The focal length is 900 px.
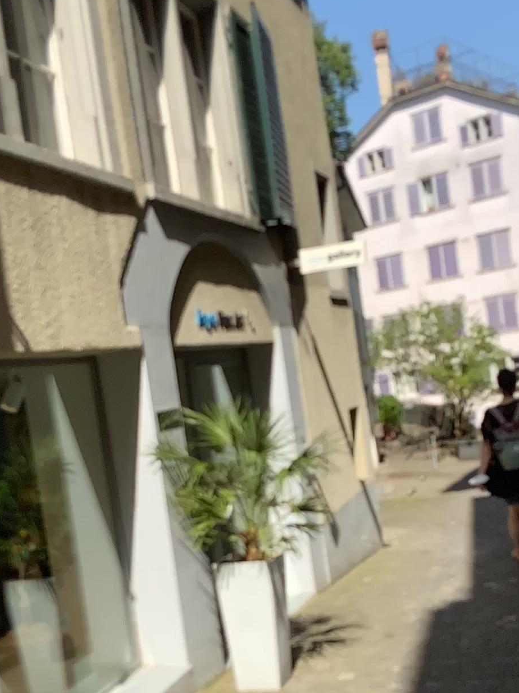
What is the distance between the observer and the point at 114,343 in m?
4.53

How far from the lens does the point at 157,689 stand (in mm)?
4576

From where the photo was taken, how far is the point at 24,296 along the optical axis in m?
3.88

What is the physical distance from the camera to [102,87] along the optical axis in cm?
496

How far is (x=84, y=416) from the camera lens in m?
4.93

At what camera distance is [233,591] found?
4.72 meters

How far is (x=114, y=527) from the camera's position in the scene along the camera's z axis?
4904 mm

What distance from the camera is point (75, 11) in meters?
4.86
